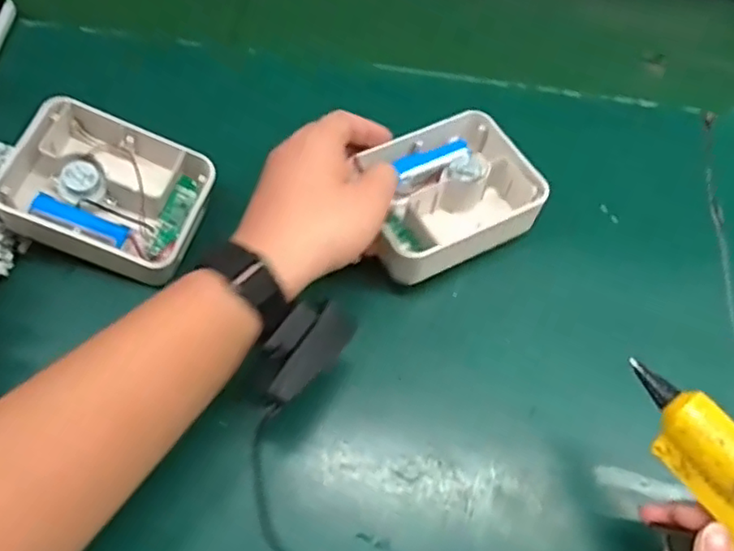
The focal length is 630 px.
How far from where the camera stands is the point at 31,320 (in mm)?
466

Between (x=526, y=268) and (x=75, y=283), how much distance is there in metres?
0.345

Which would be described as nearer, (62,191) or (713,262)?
(62,191)

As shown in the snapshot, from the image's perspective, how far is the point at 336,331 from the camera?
37.6 cm

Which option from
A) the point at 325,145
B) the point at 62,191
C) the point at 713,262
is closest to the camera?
the point at 325,145

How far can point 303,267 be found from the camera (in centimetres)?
36.2

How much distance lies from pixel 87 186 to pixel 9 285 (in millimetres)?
102

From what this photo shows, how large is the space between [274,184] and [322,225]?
46mm

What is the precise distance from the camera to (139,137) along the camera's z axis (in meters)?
0.472

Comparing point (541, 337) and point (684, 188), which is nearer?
point (541, 337)

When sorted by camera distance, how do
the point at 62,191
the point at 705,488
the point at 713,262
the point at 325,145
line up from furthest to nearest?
the point at 713,262 > the point at 62,191 > the point at 325,145 > the point at 705,488

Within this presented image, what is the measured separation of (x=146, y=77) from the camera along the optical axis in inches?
22.52

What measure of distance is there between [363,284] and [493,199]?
0.418 ft

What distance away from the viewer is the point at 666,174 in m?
0.530

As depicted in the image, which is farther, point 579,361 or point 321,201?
point 579,361

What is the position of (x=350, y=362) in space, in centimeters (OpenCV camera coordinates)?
(-1.2, 6.1, 44.2)

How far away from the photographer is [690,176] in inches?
20.88

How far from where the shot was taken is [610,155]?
537mm

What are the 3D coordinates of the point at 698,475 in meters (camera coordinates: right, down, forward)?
(0.173, 0.104, 0.328)

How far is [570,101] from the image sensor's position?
0.572 meters

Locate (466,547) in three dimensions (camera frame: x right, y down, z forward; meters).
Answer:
(0.063, 0.171, 0.395)

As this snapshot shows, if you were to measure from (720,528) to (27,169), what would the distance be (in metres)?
0.493

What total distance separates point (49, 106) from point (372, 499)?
34.9 centimetres
